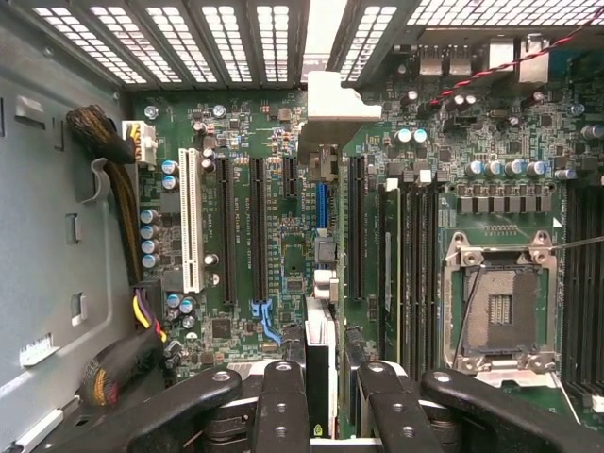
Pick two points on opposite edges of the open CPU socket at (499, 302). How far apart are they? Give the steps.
True span ~ 7.6 cm
Opposite edges: (444, 302), (555, 302)
Span in pixels = 555 - 444 = 111 px
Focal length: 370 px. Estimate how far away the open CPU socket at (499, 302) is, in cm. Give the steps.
Depth = focal length * true span / span in pixels = 370 * 7.6 / 111 = 25.3 cm
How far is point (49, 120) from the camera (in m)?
0.158
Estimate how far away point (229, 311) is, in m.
0.238
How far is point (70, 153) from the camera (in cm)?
17.3
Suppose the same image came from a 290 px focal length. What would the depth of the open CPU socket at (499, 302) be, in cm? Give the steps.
Depth = focal length * true span / span in pixels = 290 * 7.6 / 111 = 19.9 cm
